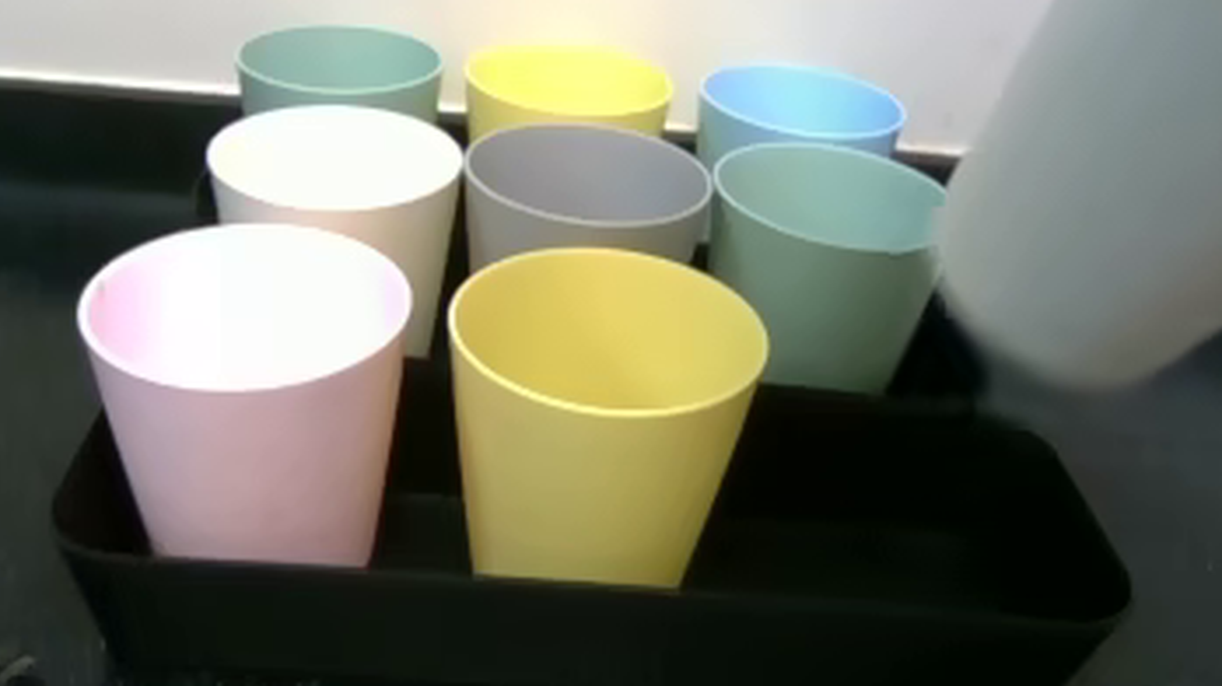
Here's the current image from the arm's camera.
Width-wise, the yellow cup at pixel (611, 348) comes in at 6.1 centimetres.
In camera coordinates, the yellow cup at pixel (611, 348) has a depth of 29.8 centimetres.
From the viewpoint of this photo, the pink cup at pixel (239, 316) is 29.4 centimetres away.
